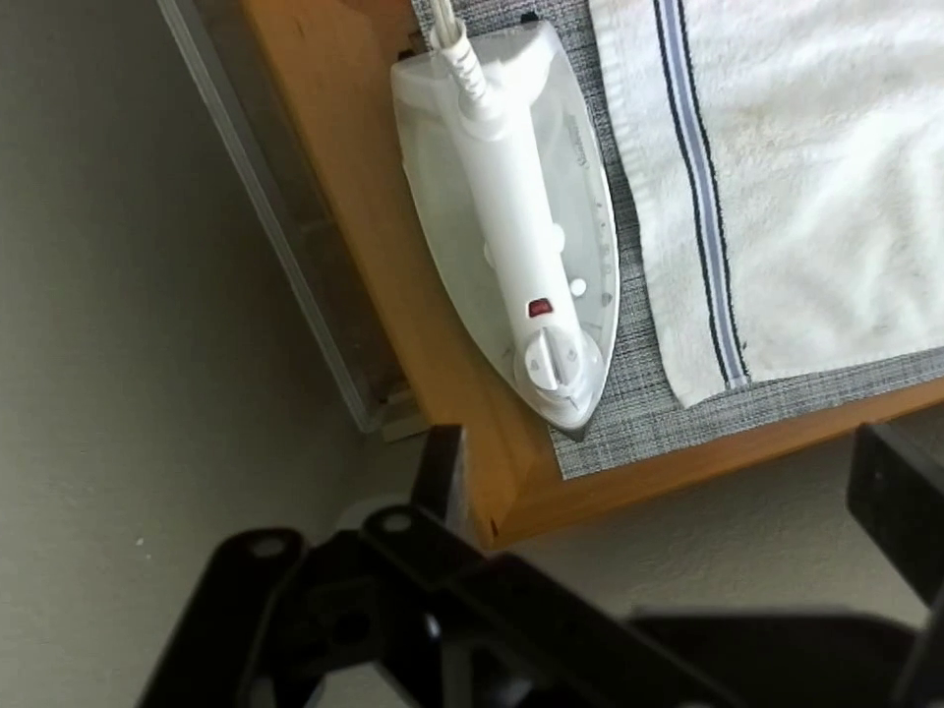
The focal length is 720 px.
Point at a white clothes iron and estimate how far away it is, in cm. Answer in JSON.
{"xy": [497, 136], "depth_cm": 31.3}
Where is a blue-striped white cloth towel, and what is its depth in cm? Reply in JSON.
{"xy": [881, 146], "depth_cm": 43.6}
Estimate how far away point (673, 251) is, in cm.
45.6
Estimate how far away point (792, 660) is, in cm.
8.7
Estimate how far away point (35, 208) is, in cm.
55.6
